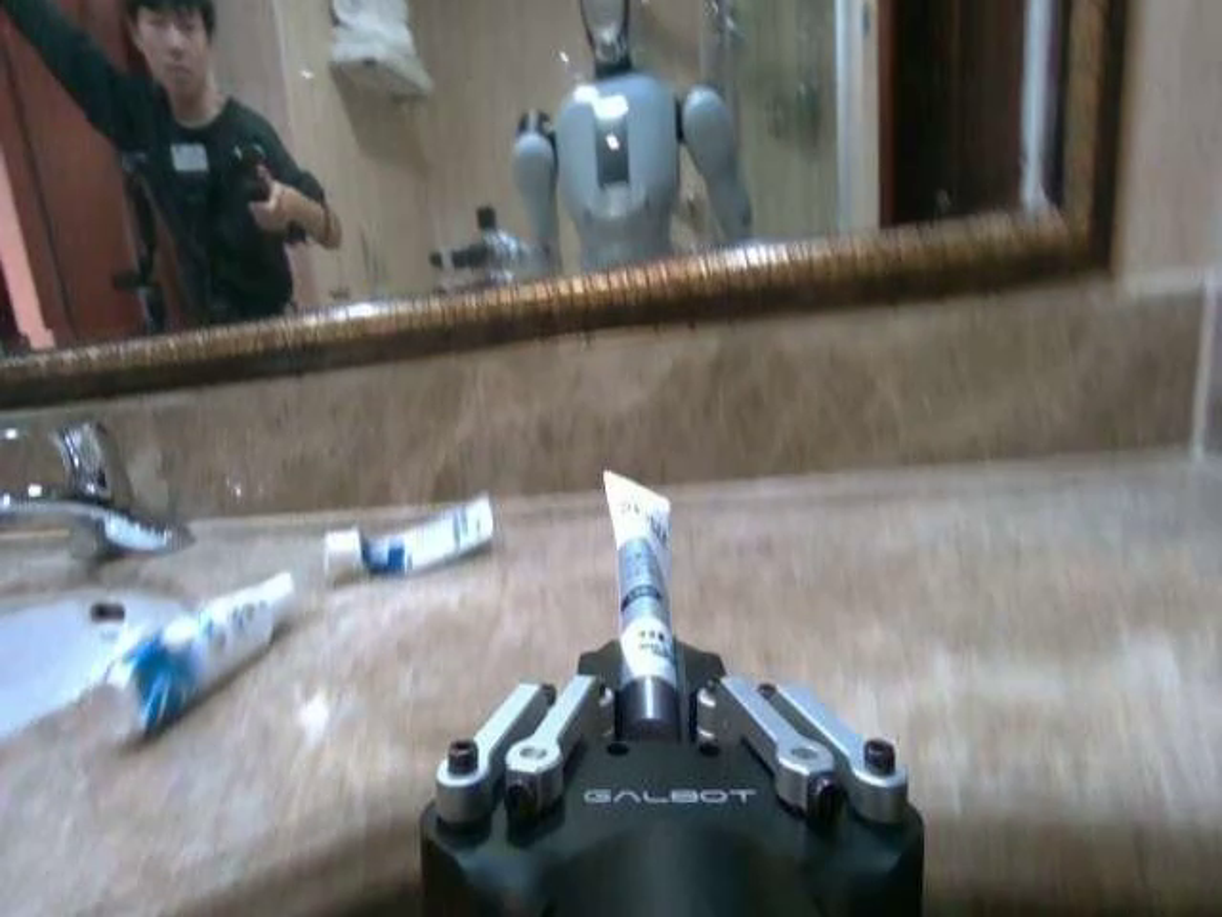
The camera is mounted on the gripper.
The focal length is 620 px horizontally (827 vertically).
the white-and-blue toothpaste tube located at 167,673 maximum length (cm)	14.0
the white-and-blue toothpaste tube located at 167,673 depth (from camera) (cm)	38.9
